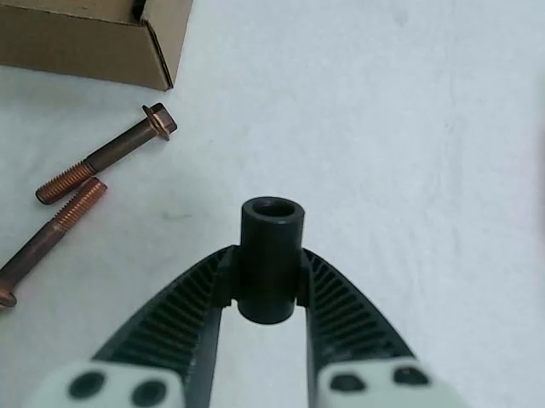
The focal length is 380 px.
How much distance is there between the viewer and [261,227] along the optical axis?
11.6cm

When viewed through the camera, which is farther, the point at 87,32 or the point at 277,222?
the point at 87,32

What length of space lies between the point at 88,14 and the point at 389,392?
0.186m

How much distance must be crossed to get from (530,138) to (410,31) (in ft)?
0.304

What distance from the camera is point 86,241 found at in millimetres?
189

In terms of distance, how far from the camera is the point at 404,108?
21.8cm

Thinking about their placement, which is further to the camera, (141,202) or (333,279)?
(141,202)

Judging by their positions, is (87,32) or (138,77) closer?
(87,32)

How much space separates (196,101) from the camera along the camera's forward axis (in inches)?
8.27

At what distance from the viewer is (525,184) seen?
0.213 metres

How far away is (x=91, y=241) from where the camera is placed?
7.45 inches

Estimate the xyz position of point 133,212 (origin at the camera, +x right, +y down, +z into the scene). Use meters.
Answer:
(-0.074, 0.004, 0.194)

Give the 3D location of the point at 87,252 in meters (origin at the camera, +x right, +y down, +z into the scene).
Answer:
(-0.094, 0.024, 0.188)

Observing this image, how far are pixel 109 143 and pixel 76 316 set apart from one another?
8.5cm

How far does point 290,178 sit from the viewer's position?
204 millimetres

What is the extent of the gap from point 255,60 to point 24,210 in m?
0.144

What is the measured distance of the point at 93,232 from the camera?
0.190m
